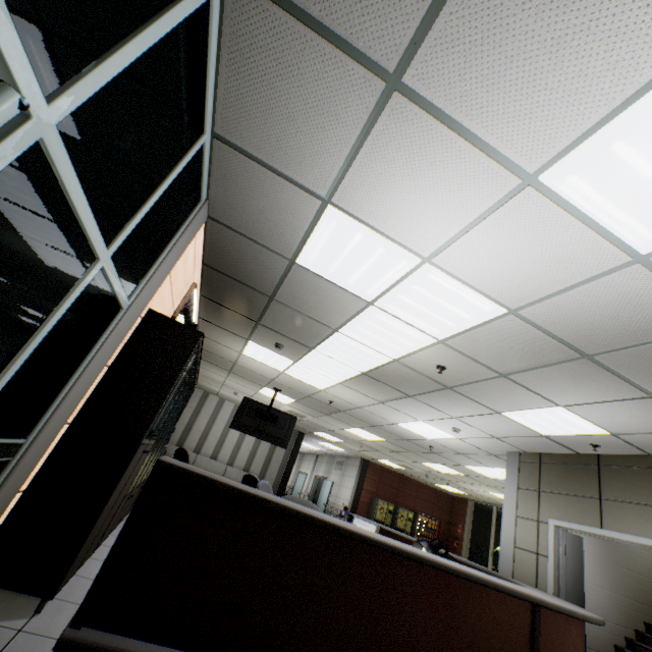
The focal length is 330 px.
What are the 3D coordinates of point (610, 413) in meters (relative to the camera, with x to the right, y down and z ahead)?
(3.56, 1.09, 4.08)

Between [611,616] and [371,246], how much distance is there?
342 inches

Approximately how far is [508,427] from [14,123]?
662cm

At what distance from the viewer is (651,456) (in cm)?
471

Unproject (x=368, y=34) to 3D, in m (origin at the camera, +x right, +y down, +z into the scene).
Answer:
(0.21, -1.47, 1.64)

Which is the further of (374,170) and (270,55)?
(374,170)

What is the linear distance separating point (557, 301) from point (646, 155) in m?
1.30

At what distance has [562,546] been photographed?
5.29m

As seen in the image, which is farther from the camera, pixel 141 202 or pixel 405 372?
pixel 405 372

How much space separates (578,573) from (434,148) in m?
6.89

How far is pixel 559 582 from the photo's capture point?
508cm

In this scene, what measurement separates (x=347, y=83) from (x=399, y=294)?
6.52ft

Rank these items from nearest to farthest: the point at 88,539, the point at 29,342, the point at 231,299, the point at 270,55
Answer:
the point at 29,342
the point at 270,55
the point at 88,539
the point at 231,299

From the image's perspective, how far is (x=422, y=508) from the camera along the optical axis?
1483cm

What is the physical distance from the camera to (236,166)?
8.70ft

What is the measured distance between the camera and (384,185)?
92.8 inches

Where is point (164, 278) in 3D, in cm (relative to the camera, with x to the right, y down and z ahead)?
(-148, -43, 299)

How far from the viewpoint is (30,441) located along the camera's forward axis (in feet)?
6.84

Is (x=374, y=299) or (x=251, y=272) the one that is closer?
(x=374, y=299)

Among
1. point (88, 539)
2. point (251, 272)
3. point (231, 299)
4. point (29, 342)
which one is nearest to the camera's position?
point (29, 342)

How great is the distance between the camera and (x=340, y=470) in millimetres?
16109

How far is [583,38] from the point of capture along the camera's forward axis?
1.41 metres

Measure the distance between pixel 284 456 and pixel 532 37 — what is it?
13.9 metres
